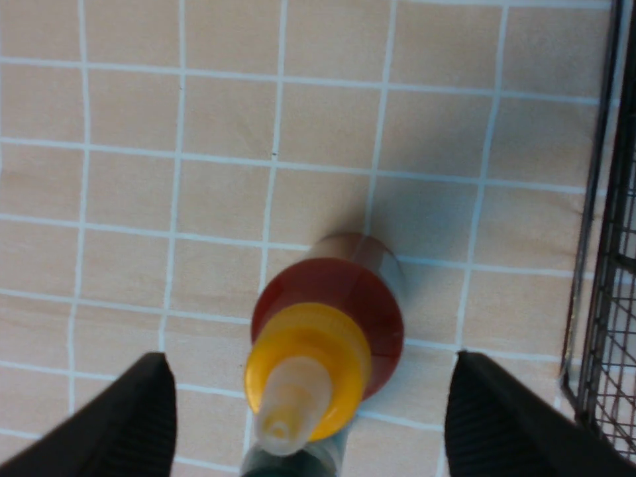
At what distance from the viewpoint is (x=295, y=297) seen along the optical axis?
18.3 centimetres

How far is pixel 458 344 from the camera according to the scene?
0.916ft

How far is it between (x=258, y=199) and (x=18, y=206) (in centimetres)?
12.6

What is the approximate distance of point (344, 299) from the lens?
18.0 cm

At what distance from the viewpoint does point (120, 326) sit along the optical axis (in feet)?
0.986

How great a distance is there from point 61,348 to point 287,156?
15.4cm

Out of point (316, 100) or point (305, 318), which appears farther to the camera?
point (316, 100)

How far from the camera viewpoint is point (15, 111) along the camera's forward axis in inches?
11.68

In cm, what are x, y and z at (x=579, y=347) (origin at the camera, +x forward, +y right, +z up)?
(27.3, 11.7, -4.9)

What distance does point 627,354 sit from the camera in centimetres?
26.4

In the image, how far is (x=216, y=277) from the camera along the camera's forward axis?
29.2 cm

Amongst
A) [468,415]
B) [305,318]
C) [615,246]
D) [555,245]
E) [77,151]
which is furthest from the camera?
[77,151]

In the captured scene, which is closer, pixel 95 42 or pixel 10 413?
pixel 95 42

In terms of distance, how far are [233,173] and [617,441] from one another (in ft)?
0.704

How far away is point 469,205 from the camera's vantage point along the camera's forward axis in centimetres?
27.2

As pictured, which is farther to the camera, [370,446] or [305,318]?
[370,446]

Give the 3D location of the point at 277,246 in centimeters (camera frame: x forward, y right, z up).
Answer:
(28.6, -1.9, -0.4)

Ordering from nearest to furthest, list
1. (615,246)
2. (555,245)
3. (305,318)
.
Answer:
(305,318)
(615,246)
(555,245)

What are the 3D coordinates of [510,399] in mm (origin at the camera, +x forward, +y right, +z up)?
(95, 30, -25)

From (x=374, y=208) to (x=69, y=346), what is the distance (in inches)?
6.75

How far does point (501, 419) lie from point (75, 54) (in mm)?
270

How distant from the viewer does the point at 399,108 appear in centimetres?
27.1

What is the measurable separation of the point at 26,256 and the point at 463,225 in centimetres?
21.8
